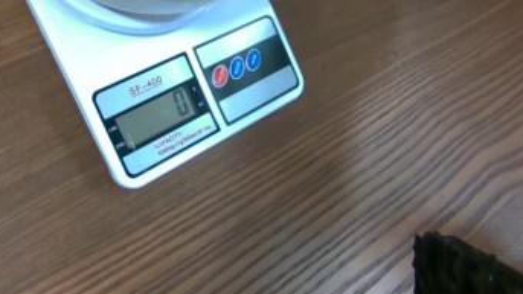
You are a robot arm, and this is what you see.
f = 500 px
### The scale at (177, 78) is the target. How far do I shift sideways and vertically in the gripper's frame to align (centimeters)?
Left: 1.2 cm, down: 6.2 cm.

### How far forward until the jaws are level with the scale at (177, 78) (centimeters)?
Approx. 20.7 cm.

